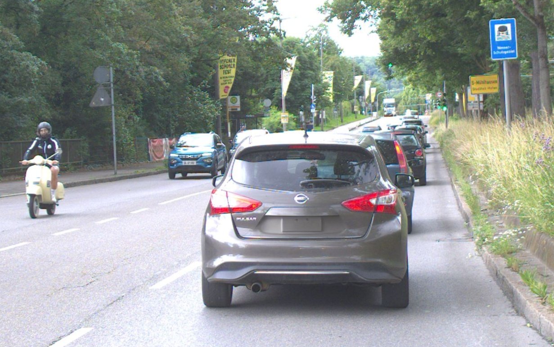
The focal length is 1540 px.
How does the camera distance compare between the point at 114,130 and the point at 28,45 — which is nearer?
the point at 28,45

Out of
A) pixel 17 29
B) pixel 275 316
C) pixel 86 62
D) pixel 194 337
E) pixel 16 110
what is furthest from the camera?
pixel 86 62

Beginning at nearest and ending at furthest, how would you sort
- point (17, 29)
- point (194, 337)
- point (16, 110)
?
point (194, 337) < point (17, 29) < point (16, 110)

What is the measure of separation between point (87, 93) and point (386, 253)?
157 feet

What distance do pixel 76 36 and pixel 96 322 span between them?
41288 millimetres

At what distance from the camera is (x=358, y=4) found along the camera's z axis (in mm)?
61030

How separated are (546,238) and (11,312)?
6.12m

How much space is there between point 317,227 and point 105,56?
40.7 m

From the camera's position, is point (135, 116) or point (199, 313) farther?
point (135, 116)

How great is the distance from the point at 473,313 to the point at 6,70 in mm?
39443

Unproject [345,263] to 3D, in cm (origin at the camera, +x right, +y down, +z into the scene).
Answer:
(55, 71, 1236)

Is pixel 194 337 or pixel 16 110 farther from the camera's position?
pixel 16 110

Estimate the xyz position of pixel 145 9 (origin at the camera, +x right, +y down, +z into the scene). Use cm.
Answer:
(-510, -631, 5945)

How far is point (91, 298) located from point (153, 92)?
53.8 metres

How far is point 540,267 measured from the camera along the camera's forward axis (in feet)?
49.3

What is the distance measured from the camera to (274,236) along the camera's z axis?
12.5 meters

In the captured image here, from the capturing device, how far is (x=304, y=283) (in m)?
12.6

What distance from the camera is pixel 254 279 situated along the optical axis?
12434mm

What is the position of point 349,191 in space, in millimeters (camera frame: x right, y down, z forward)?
(584, 142, 12580)

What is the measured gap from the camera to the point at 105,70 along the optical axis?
171ft

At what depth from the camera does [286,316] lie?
1278cm

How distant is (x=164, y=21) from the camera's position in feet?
203

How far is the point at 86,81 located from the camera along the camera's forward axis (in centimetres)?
5949
